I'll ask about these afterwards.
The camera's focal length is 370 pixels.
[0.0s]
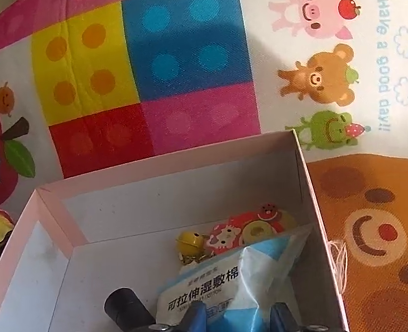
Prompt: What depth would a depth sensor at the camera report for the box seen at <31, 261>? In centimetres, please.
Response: Around 23.8 cm

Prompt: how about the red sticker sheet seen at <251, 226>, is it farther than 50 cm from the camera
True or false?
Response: False

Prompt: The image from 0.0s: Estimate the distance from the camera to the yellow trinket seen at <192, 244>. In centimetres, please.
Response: Around 24.2 cm

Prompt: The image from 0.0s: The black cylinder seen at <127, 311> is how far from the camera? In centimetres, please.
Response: Around 20.3 cm

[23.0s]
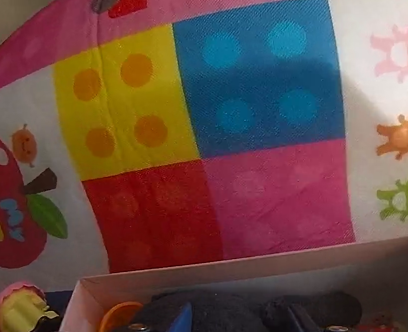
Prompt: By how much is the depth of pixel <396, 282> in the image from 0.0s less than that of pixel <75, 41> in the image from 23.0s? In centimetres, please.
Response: 7.2 cm

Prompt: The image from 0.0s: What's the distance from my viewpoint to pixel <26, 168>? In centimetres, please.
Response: Around 35.7 cm

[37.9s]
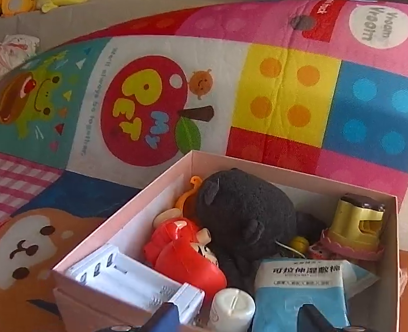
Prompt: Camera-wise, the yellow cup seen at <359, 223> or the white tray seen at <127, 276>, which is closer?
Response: The white tray

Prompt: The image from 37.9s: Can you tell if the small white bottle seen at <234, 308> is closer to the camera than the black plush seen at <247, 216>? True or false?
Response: True

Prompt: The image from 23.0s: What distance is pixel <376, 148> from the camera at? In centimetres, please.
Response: Around 23.4 cm

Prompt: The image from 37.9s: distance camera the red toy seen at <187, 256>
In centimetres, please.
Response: Around 24.1 cm

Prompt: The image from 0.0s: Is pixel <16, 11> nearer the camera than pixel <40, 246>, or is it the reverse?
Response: Pixel <40, 246>

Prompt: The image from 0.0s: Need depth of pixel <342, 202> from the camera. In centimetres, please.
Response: Around 25.6 cm

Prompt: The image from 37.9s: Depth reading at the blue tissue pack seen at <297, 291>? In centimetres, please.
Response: Around 21.7 cm

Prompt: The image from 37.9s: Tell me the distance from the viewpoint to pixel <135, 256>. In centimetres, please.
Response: Around 27.9 cm

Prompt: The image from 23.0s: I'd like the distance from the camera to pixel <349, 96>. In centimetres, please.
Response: Around 22.1 cm

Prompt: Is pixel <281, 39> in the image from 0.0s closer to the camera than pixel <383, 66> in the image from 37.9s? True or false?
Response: True

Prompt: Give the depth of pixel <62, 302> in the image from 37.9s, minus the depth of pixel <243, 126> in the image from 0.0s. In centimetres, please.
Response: -12.4 cm

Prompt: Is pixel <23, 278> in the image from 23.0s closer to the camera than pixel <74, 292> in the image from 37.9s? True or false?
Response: False

